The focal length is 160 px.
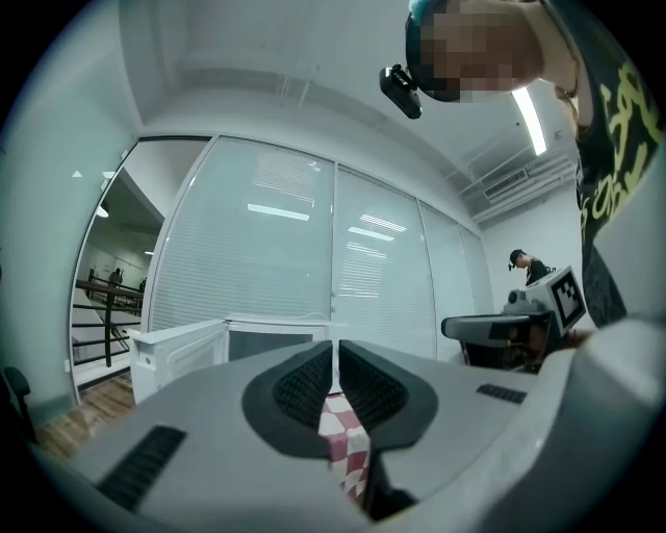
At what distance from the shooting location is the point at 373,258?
4.016ft

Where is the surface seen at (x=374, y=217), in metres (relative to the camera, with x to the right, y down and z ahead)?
(0.352, -0.457, 1.356)

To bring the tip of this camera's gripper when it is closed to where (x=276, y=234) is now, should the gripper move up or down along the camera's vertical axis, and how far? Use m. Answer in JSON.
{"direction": "up", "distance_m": 0.265}

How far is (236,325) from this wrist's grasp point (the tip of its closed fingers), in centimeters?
48.4

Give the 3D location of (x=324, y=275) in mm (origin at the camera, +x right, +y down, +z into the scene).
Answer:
(-71, 50, 1026)

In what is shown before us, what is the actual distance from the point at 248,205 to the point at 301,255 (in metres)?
0.497

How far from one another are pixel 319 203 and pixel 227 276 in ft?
2.693

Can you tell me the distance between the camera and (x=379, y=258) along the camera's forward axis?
125.1 cm

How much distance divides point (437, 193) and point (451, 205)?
392mm

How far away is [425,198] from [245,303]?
231.8cm

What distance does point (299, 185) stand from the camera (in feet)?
3.680

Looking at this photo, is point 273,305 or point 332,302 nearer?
point 273,305

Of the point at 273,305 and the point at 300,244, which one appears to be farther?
the point at 300,244

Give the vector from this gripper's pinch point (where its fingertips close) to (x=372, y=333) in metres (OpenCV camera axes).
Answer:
(0.257, 0.420, 0.952)

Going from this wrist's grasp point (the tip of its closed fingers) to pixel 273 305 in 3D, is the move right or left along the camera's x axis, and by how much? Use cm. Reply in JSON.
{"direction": "left", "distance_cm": 36.3}

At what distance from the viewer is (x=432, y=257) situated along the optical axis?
1580mm

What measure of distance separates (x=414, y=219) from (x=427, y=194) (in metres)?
0.712

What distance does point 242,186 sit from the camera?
0.940 m

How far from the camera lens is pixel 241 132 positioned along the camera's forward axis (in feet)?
3.363

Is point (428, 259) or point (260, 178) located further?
point (428, 259)

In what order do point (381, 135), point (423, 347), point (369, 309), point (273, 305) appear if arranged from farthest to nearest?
point (381, 135), point (423, 347), point (369, 309), point (273, 305)

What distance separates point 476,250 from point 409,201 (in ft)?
6.126

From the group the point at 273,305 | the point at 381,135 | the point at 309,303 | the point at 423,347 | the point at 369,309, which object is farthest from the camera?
the point at 381,135

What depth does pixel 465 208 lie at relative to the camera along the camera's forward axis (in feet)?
8.407

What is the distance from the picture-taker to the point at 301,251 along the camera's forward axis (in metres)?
1.003

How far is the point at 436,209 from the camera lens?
192.2 cm

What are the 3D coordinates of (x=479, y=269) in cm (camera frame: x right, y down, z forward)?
(251.7, 2.4, 218.1)
